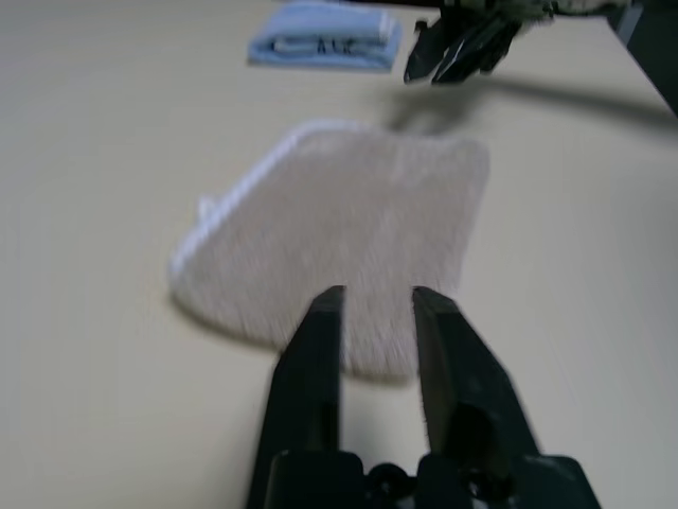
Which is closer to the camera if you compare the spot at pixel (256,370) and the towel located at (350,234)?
the spot at pixel (256,370)
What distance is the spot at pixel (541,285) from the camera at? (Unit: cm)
23.3 centimeters
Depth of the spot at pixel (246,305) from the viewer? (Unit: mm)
205 millimeters
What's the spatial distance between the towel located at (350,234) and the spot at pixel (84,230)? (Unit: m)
0.171 meters
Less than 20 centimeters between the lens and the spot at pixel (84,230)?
no
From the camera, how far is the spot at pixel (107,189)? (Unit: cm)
30.1 centimeters
